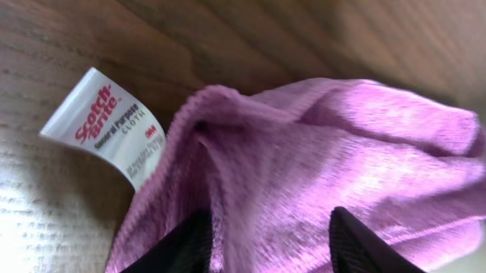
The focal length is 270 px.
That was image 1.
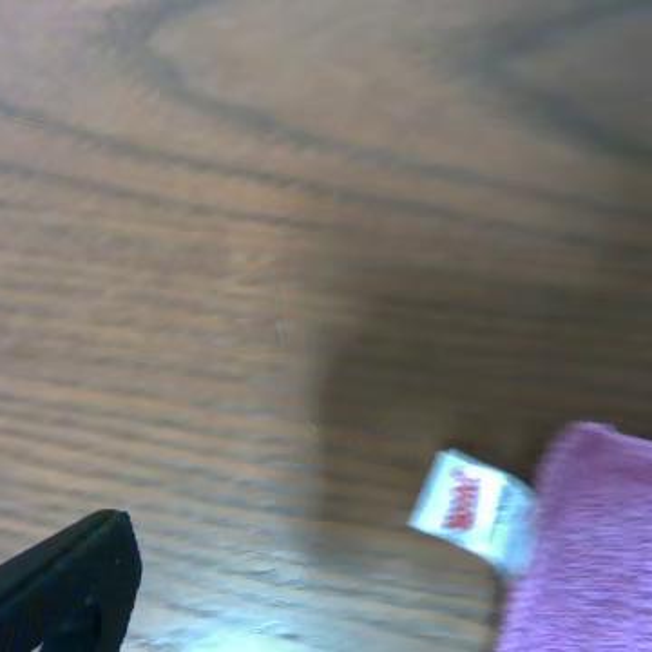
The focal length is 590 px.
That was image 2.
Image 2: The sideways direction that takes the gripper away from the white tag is left.
